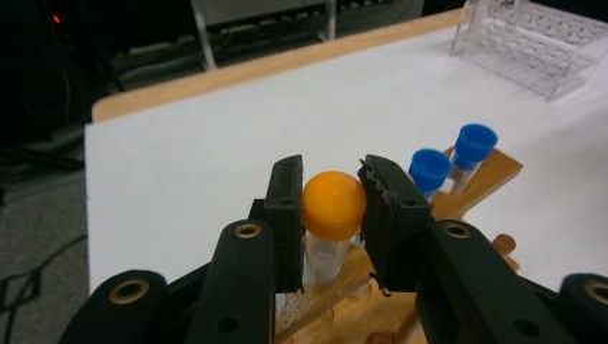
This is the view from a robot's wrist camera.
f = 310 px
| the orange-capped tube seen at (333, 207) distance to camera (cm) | 8.7 |
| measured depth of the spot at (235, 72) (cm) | 48.8 |
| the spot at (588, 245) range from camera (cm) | 23.7 |
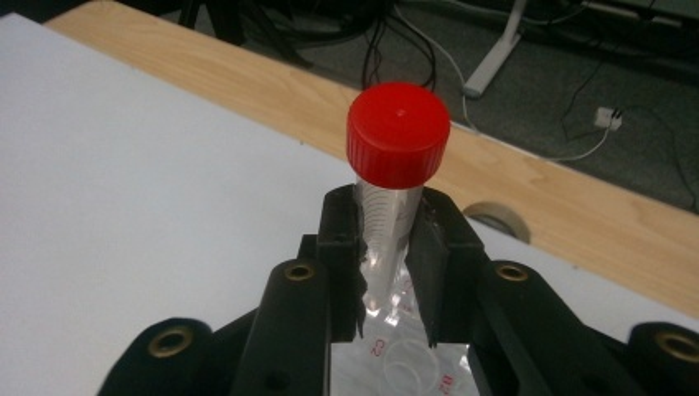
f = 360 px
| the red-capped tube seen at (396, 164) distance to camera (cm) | 5.8 |
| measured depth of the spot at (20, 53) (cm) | 35.6 |
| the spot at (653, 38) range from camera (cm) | 143.9 |
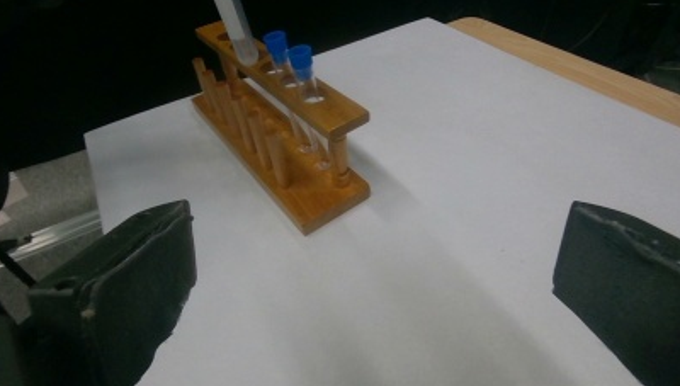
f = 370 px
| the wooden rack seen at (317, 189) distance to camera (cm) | 30.7 |
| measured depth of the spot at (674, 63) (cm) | 157.1 |
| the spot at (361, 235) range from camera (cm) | 28.9 |
